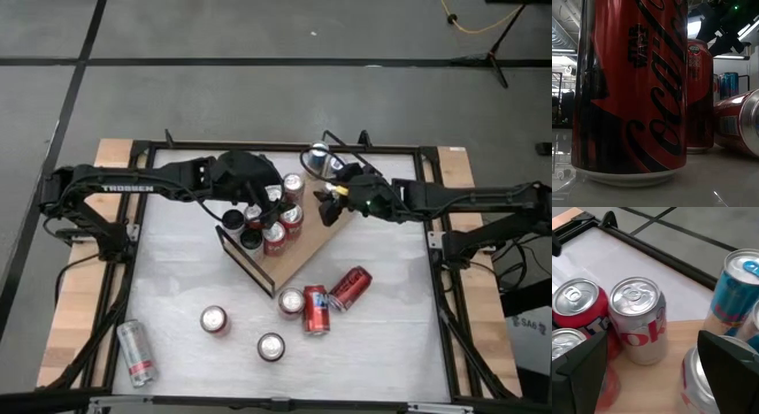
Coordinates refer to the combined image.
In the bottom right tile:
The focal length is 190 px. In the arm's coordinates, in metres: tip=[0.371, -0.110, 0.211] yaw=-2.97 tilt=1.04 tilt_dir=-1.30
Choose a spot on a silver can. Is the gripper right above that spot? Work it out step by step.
Silver can: pixel (638, 324)
Going straight down, the gripper lands at: (667, 405)
Gap right in the image ≈ -0.018 m
Gap up in the image ≈ 0.053 m
Image right, in the arm's axes = (cos(yaw), sin(yaw)) = (cos(-2.97), sin(-2.97)) = (-0.985, -0.171)
Image up, in the arm's axes = (-sin(yaw), cos(yaw)) = (0.171, -0.985)
Move = gap right * image right + gap up * image up = -0.018 * (-0.985, -0.171) + 0.053 * (0.171, -0.985) = (0.027, -0.049) m
New position = tip + move = (0.371, -0.110) + (0.027, -0.049) = (0.398, -0.159) m
Distance to move = sqrt(0.027^2 + (-0.049)^2) = 0.056 m
Lined up (within 0.02 m)? 0.056 >= 0.02, so no
